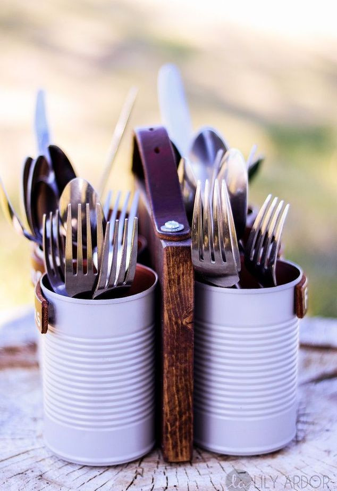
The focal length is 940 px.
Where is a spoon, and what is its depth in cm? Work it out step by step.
Location: (235, 186)
Endpoints: (231, 148), (238, 239)
Span in pixels = sqrt((238 - 231)^2 + (239 - 148)^2) = 91 px
Real span: about 6.2 cm
Distance = focal length * real span / span in pixels = 940 * 6.2 / 91 = 64.0 cm
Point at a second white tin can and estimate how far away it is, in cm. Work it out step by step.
Location: (101, 375)
Endpoints: (93, 464), (137, 264)
Span in pixels = sqrt((137 - 93)^2 + (464 - 264)^2) = 205 px
Real span: about 13.1 cm
Distance = focal length * real span / span in pixels = 940 * 13.1 / 205 = 60.1 cm
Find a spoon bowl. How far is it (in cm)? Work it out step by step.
Location: (77, 198)
Endpoints: (76, 177), (93, 246)
Span in pixels = sqrt((93 - 76)^2 + (246 - 177)^2) = 71 px
Real span: about 4.7 cm
Distance = focal length * real span / span in pixels = 940 * 4.7 / 71 = 62.2 cm
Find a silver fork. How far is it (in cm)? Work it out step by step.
Location: (214, 237)
Endpoints: (207, 180), (220, 286)
Span in pixels = sqrt((220 - 207)^2 + (286 - 180)^2) = 107 px
Real span: about 6.5 cm
Distance = focal length * real span / span in pixels = 940 * 6.5 / 107 = 57.1 cm
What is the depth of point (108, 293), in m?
0.604
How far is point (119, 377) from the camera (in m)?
0.599
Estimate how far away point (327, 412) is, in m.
0.679
